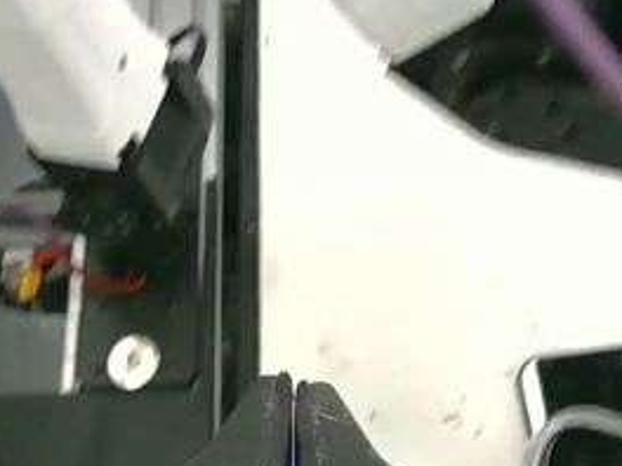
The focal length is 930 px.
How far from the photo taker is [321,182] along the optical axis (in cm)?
58.7

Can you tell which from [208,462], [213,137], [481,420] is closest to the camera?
[208,462]

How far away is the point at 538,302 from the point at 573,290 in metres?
0.022

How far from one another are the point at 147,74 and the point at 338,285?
0.186 m

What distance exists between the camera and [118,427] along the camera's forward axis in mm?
518

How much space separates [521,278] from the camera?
55.1cm

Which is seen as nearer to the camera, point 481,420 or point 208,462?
point 208,462

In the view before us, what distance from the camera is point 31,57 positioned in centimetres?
38.4

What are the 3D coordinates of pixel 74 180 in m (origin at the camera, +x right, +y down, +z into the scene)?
(-0.115, -0.025, 0.454)

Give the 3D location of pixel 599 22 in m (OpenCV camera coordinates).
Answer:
(0.081, -0.059, 0.263)

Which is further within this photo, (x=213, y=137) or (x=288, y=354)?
(x=213, y=137)

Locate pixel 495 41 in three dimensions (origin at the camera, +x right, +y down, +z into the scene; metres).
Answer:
(0.051, -0.053, 0.261)

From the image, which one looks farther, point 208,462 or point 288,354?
point 288,354

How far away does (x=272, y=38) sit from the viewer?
0.639 m

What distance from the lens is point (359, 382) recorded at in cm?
52.9

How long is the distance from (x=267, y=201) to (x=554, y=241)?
0.582ft

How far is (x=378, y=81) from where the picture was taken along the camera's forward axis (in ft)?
2.029

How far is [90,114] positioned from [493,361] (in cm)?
26.6

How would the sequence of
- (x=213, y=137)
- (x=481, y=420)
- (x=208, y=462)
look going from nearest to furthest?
(x=208, y=462), (x=481, y=420), (x=213, y=137)

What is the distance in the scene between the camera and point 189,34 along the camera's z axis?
0.630 meters

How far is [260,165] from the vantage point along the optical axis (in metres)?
0.595

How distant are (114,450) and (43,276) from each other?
11.4cm

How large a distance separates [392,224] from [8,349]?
0.242m
